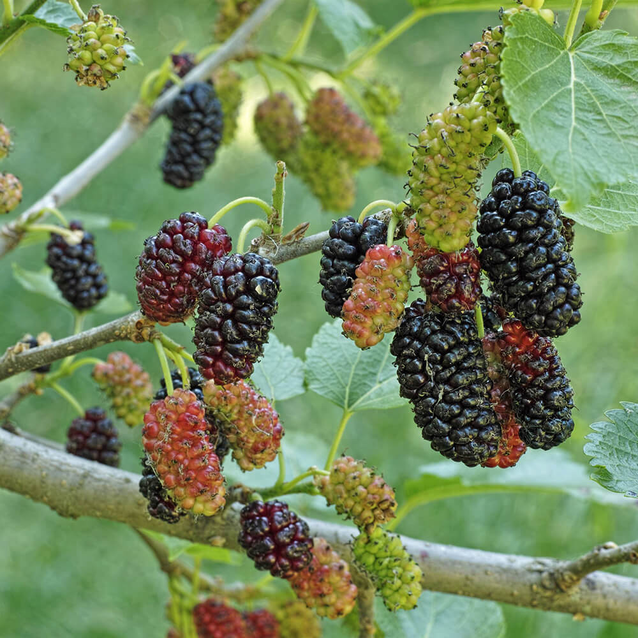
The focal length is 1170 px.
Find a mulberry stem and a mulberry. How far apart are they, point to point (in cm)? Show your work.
Mulberry stem: at (237, 204), depth ≈ 18.2 cm
Mulberry: at (528, 254), depth ≈ 16.7 cm
Offset in the image plane ≈ 4.4 cm
Depth offset = 18.2 − 16.7 = 1.5 cm
Straight-line distance = √(offset in the image plane² + depth offset²) = √(4.4² + 1.5²) = 4.6 cm
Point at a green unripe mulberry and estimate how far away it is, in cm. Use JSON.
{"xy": [450, 173], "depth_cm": 16.6}
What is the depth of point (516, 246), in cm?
16.7
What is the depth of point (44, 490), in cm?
22.8
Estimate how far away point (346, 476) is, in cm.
20.0
